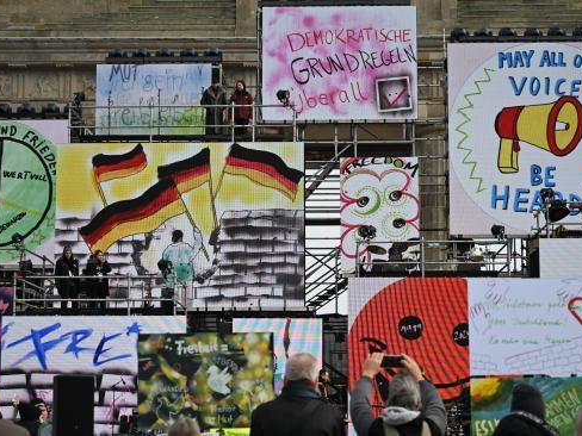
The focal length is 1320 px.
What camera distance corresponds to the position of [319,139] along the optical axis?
37.3 metres

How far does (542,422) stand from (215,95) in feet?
72.8

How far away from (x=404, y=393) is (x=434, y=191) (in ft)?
93.9

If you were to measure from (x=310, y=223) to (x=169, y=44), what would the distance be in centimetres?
840

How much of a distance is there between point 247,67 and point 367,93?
29.2 ft

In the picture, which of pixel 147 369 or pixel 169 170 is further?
pixel 169 170

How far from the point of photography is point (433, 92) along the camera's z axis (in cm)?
3760

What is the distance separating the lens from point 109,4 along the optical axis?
40255 mm

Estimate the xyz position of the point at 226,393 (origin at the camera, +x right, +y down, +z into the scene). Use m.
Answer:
(-0.77, 2.10, 15.76)

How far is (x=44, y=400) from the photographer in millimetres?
21948

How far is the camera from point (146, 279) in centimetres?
2619

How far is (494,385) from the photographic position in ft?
51.3

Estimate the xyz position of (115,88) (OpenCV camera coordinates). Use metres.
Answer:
(-4.35, -3.20, 32.72)

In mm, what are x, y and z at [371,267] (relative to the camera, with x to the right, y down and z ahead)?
(1733, 1065, 28443)

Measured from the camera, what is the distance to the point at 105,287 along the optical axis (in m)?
25.0

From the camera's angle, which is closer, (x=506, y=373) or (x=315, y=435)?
(x=315, y=435)

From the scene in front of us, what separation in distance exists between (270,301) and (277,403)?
17832mm

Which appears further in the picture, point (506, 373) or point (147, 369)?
point (506, 373)

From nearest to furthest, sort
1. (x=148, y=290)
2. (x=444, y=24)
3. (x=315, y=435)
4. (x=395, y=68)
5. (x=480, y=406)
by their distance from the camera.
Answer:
(x=315, y=435)
(x=480, y=406)
(x=148, y=290)
(x=395, y=68)
(x=444, y=24)

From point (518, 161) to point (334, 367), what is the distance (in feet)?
21.8

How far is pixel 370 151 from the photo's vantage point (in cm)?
3308

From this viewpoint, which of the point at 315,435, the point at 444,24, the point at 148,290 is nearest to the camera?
the point at 315,435

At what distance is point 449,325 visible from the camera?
2102 cm
